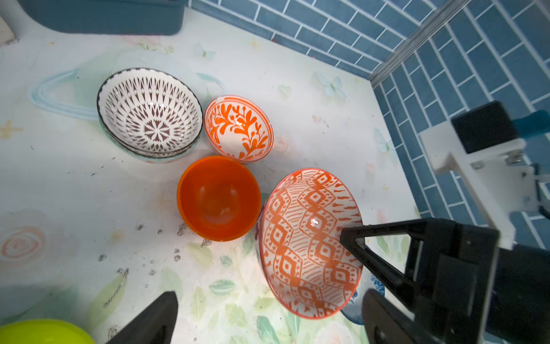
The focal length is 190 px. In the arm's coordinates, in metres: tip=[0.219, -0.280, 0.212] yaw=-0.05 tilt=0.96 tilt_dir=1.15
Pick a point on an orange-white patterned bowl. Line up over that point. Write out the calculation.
Orange-white patterned bowl: pixel (312, 271)
Where the gripper would land: (199, 280)
Gap right in the picture ~ 0.088 m
Gap up in the picture ~ 0.009 m
Picture right, in the arm's axes = (cos(yaw), sin(yaw)) = (cos(-0.05), sin(-0.05)) = (0.999, -0.050)
Picture up, in the arm's axes = (-sin(yaw), cos(yaw)) = (0.050, 0.999)
Move = gap right * picture right + gap up * picture up = 0.088 * (0.999, -0.050) + 0.009 * (0.050, 0.999) = (0.088, 0.005) m
New position = tip + move = (0.219, -0.280) + (0.088, 0.005) = (0.307, -0.275) m
Distance to move = sqrt(0.088**2 + 0.005**2) = 0.088 m
Lined up already (within 0.02 m)? 0.088 >= 0.02, so no
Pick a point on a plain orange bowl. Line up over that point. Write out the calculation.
Plain orange bowl: pixel (218, 188)
Where the gripper would land: (199, 280)
Gap right in the picture ~ 0.008 m
Gap up in the picture ~ 0.120 m
Picture right, in the arm's axes = (cos(yaw), sin(yaw)) = (cos(-0.05), sin(-0.05)) = (0.999, -0.050)
Picture up, in the arm's axes = (-sin(yaw), cos(yaw)) = (0.050, 0.999)
Move = gap right * picture right + gap up * picture up = 0.008 * (0.999, -0.050) + 0.120 * (0.050, 0.999) = (0.014, 0.119) m
New position = tip + move = (0.219, -0.280) + (0.014, 0.119) = (0.233, -0.161) m
Distance to move = sqrt(0.014**2 + 0.119**2) = 0.120 m
Lined up already (within 0.02 m)? 0.120 >= 0.02, so no
